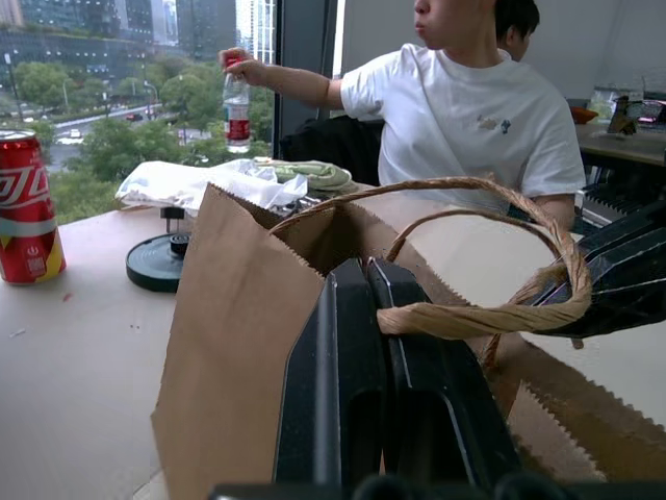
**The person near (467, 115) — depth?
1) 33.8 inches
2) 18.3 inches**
1)

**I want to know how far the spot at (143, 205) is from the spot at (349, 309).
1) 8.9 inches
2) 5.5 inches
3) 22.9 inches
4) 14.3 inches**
3)

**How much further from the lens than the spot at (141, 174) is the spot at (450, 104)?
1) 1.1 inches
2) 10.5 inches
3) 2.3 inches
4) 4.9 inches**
2)

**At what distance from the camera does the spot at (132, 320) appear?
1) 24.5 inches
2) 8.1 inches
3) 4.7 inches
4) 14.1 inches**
4)

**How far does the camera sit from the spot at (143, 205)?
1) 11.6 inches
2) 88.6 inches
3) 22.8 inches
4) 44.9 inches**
3)

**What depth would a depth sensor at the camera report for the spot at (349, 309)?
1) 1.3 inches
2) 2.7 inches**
2)

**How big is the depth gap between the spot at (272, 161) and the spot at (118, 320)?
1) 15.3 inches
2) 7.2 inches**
1)

